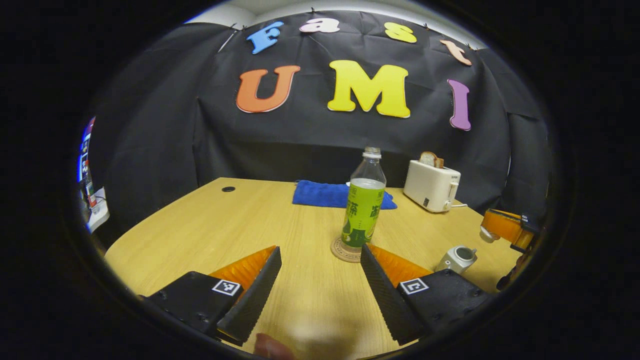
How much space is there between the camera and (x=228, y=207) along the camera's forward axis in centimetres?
37.6

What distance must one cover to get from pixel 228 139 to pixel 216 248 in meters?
0.541

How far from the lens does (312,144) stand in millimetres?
570

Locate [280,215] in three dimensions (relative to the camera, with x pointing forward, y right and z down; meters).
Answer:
(0.373, -0.096, 0.093)

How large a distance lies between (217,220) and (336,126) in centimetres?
51.6

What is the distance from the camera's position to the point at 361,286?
0.177 meters

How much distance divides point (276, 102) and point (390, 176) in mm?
574

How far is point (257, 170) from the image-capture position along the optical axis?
62.3 cm

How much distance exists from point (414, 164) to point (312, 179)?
40.1 centimetres

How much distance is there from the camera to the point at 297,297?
0.505 ft

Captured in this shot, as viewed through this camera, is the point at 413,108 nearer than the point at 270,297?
No

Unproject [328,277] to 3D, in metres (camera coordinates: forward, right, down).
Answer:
(0.196, 0.014, 0.162)

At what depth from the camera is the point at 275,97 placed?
53.3 centimetres

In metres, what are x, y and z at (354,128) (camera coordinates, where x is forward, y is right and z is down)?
(0.550, 0.129, -0.228)

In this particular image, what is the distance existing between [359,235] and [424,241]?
17.7cm

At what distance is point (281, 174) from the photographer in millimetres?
623

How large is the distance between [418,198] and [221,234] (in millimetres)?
578

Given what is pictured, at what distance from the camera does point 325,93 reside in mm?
523

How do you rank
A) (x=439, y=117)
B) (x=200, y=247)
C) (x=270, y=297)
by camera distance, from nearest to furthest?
(x=270, y=297) → (x=200, y=247) → (x=439, y=117)

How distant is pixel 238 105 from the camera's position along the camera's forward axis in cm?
54.0

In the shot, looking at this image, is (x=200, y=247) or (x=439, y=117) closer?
(x=200, y=247)

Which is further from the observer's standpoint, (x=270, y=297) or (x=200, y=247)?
(x=200, y=247)

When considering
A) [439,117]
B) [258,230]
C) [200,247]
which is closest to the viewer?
[200,247]
